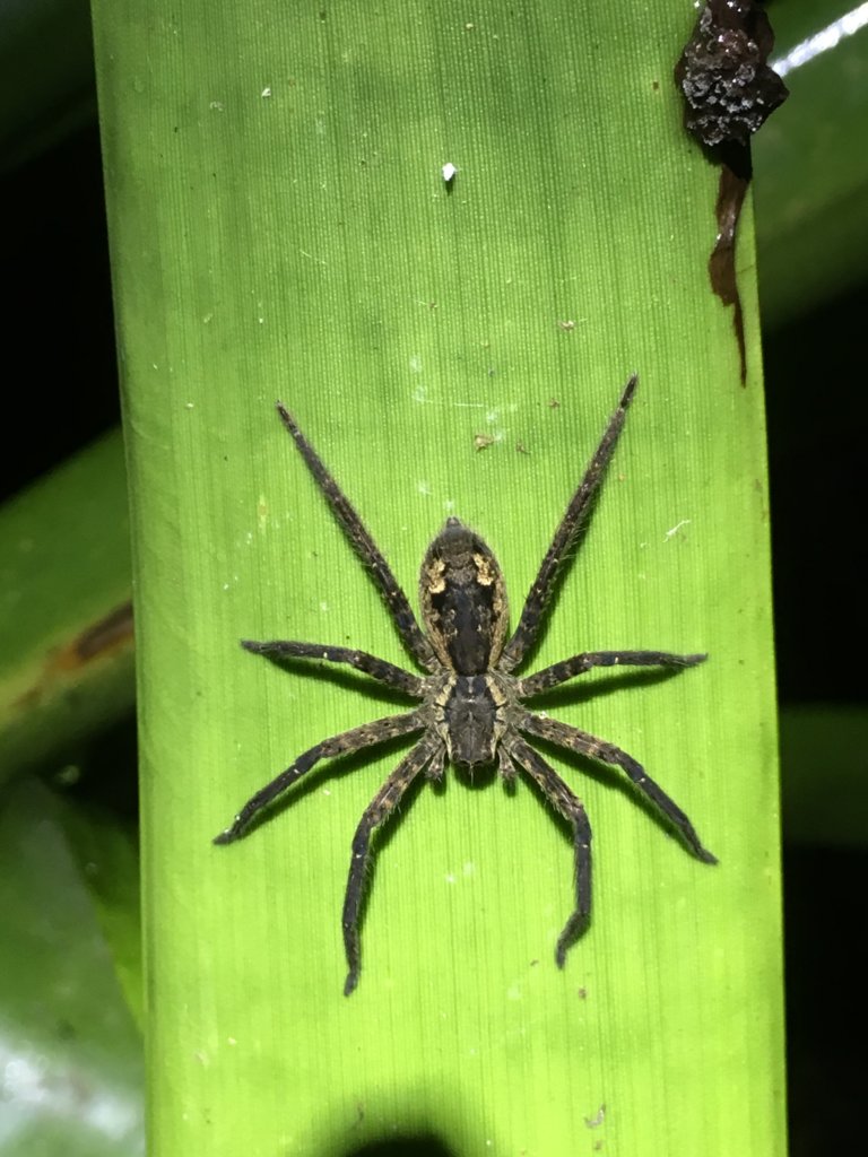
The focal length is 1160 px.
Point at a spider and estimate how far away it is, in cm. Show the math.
Location: (469, 685)
Endpoints: (348, 991), (469, 528)
Apparent size = √((469 - 348)² + (991 - 528)²) = 479 px
Physical size ≈ 3.7 cm
Distance = focal length · physical size / apparent size = 1160 · 3.7 / 479 = 9.0 cm
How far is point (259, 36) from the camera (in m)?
0.077
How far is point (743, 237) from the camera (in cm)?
7.8
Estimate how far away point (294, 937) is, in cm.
8.5
